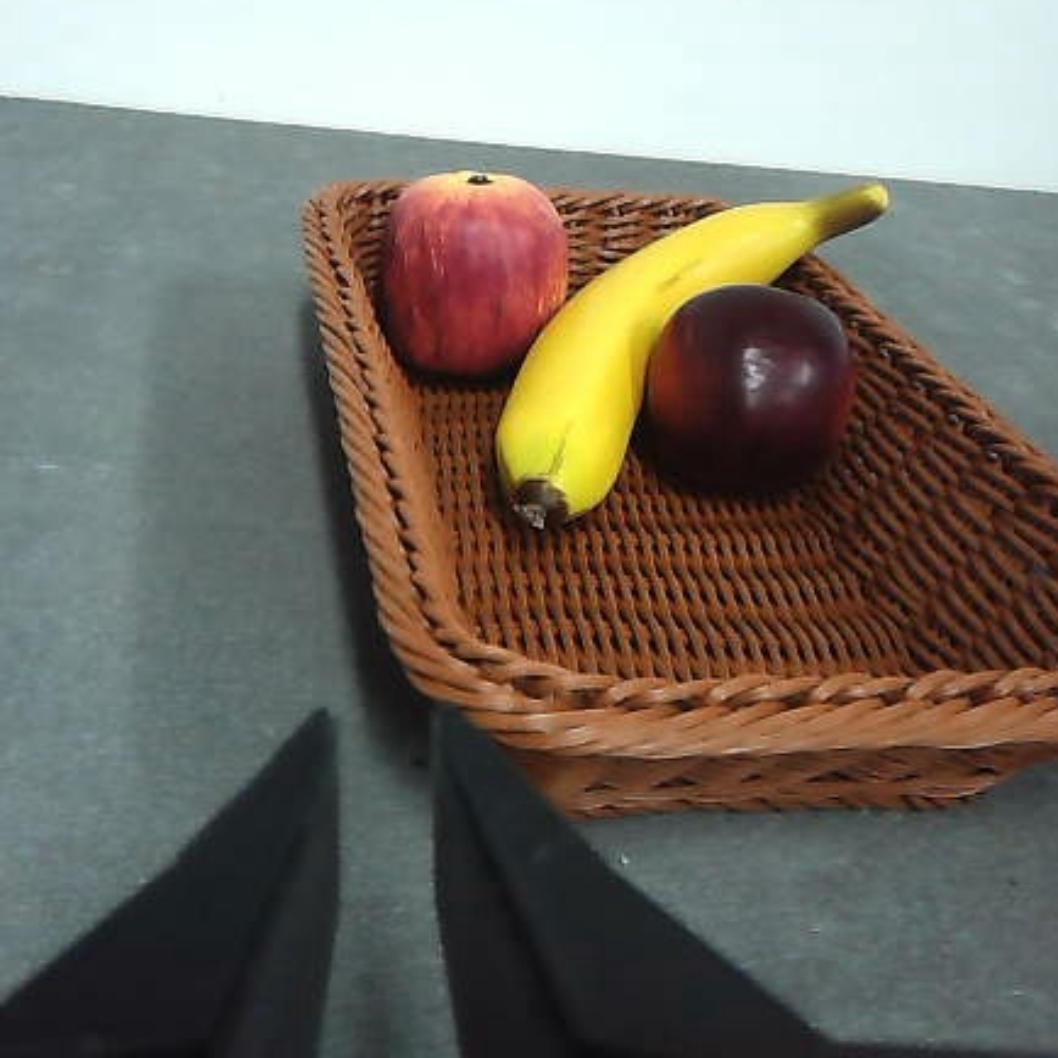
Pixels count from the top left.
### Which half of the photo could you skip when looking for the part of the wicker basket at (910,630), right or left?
left

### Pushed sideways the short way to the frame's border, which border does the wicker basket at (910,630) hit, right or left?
right

